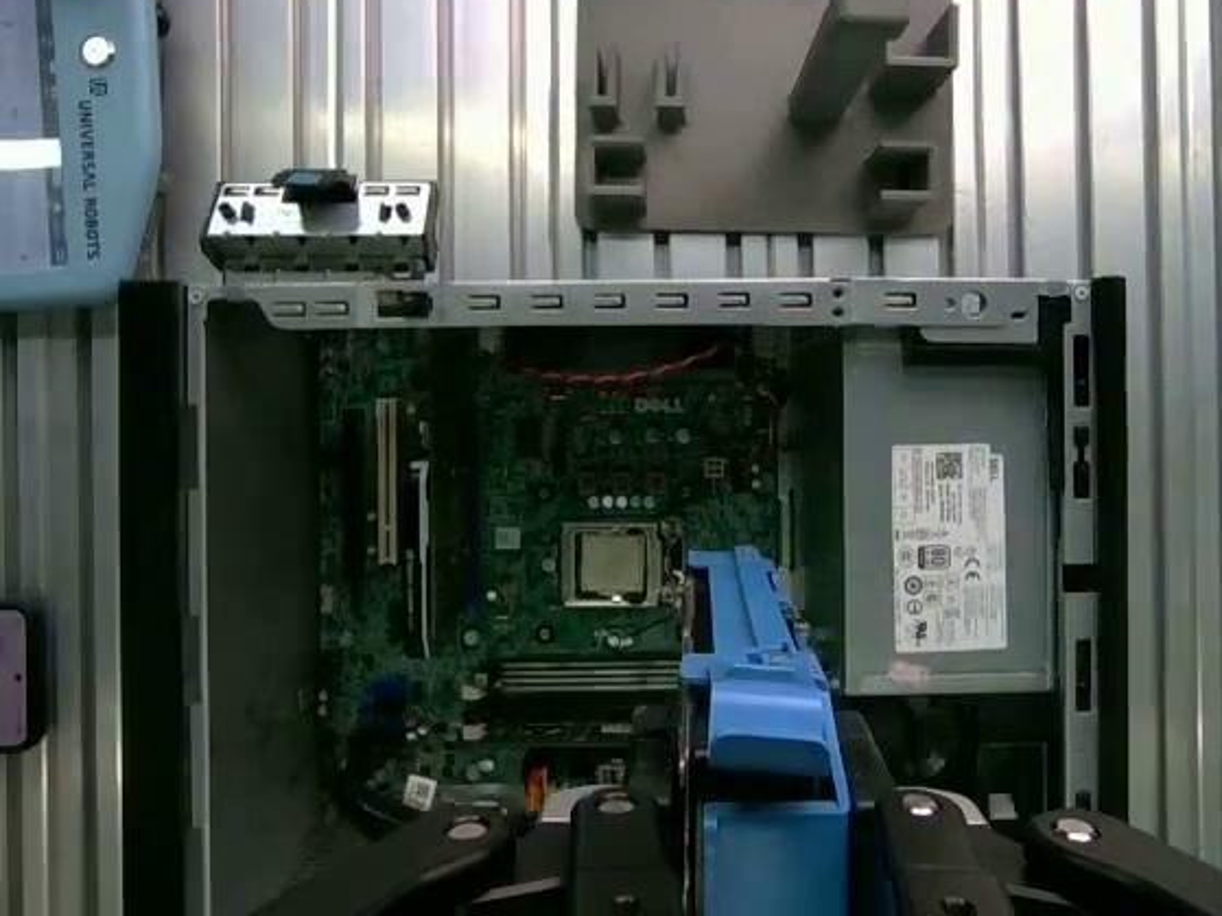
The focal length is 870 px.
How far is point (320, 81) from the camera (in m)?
0.473
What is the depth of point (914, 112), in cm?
47.6
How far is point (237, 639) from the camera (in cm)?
34.8
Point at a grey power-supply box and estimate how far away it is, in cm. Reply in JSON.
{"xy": [952, 525], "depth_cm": 32.3}
